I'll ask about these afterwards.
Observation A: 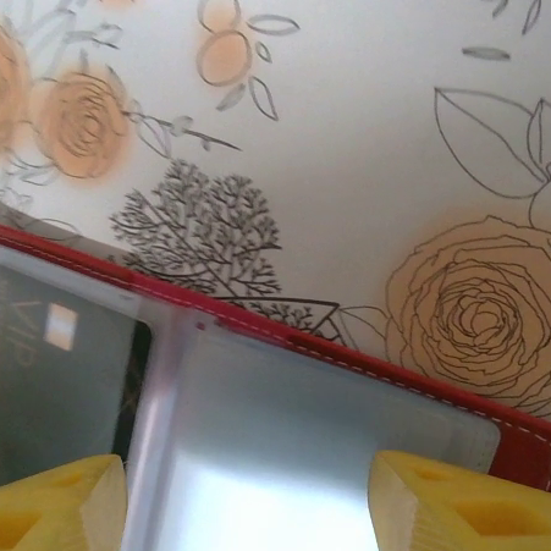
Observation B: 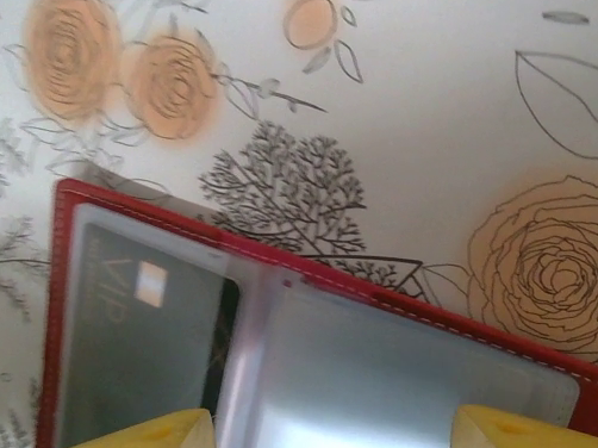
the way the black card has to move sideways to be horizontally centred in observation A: right.
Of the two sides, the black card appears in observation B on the left.
